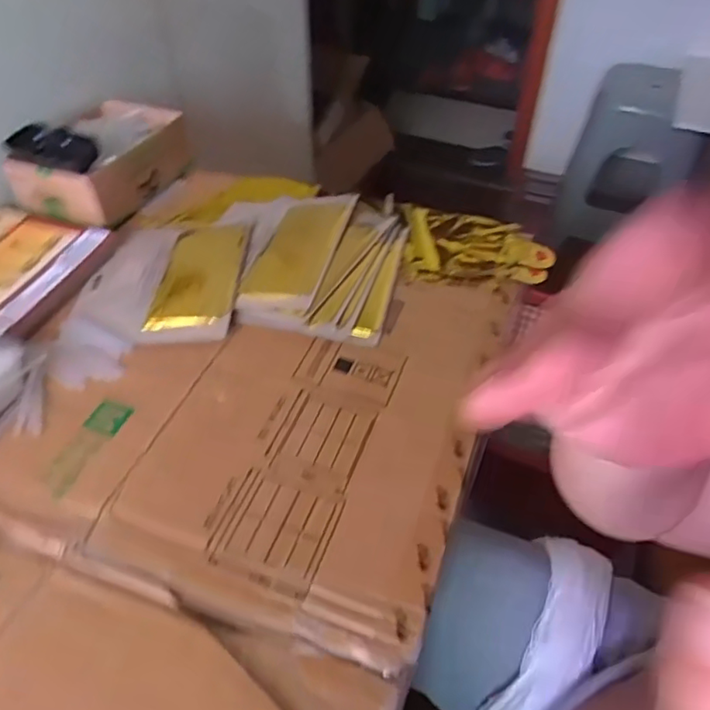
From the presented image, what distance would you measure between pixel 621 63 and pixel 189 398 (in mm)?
2485

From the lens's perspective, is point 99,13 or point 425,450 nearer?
point 425,450

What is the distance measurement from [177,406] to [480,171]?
2.454 meters

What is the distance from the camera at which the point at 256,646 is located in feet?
1.293

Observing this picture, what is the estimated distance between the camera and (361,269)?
641 millimetres

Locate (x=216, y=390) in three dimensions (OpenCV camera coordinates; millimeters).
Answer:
(-122, 31, 535)

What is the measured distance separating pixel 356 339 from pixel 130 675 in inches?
13.26

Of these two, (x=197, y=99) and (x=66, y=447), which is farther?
(x=197, y=99)

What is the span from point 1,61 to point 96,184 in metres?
0.715

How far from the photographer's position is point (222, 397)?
532 millimetres

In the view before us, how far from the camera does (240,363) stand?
0.560 m

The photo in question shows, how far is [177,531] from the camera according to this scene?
1.460 feet

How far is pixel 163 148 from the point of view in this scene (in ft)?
2.469

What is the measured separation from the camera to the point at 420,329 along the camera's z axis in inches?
24.26

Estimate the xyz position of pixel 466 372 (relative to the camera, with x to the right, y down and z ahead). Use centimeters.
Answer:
(10.6, 1.7, 57.9)

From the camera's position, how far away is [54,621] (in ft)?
1.295

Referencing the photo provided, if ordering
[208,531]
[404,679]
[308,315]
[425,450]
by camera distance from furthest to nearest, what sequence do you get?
[308,315]
[425,450]
[208,531]
[404,679]

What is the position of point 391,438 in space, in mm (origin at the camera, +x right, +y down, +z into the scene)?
(31, 71, 519)

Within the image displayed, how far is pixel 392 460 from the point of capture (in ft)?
1.652

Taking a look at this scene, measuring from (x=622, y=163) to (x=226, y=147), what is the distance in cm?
153.9

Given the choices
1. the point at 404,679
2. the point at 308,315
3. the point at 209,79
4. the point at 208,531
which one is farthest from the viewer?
the point at 209,79

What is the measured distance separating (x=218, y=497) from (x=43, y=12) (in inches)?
40.26

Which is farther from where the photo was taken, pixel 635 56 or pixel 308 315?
pixel 635 56
